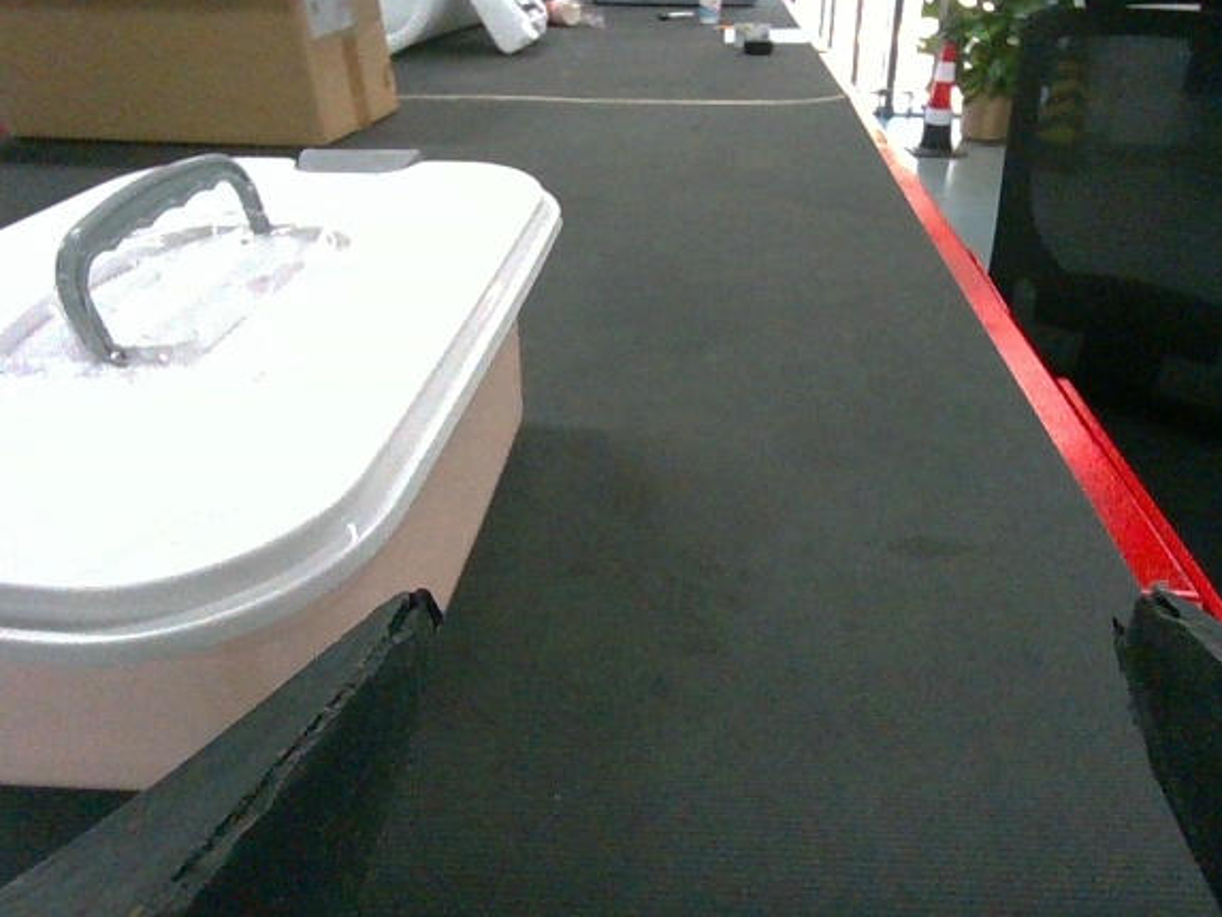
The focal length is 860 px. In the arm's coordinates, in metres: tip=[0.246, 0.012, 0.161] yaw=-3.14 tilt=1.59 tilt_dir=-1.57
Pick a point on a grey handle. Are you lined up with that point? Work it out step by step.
Grey handle: at (163, 190)
Where the gripper would land if lowered vertically: below the picture
Offset right in the picture ~ -0.218 m
Offset up in the picture ~ 0.248 m
Picture right, in the arm's axes = (cos(yaw), sin(yaw)) = (cos(-3.14), sin(-3.14)) = (-1.000, -0.002)
Picture up, in the arm's axes = (-sin(yaw), cos(yaw)) = (0.002, -1.000)
Move = offset right * picture right + offset up * picture up = -0.218 * (-1.000, -0.002) + 0.248 * (0.002, -1.000) = (0.218, -0.248) m
New position = tip + move = (0.246, 0.012) + (0.218, -0.248) = (0.464, -0.236) m
Distance to move = sqrt(0.218**2 + (-0.248)**2) = 0.330 m
Lined up (within 0.02 m)? 0.330 >= 0.02, so no
